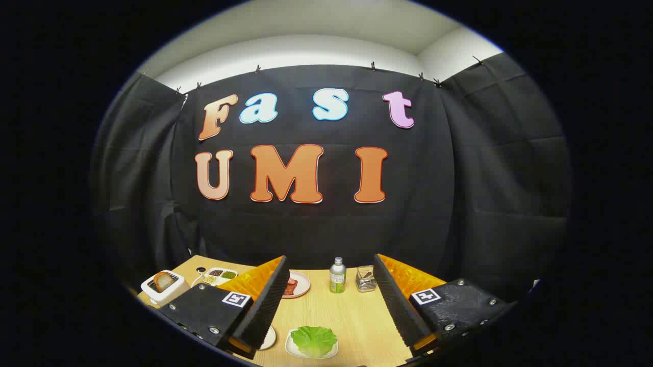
How far apart are point (228,213) and the small bottle at (337,275) in real space, point to point?
Answer: 73.2 centimetres
Which would the camera see as farther away: point (317,85) or point (215,280)?
Answer: point (317,85)
Estimate the camera's range to point (287,304).
Answer: 46.5 centimetres
quick q: point (228,213) farther from cam than the small bottle at (337,275)?
Answer: yes
Depth comparison between point (330,286) and point (454,120): which is farther?
Answer: point (454,120)
What's the camera's distance to point (353,156)?
Answer: 86.0 centimetres
I'm wondering how far point (317,85) is from point (287,304).
Answer: 128.2 centimetres
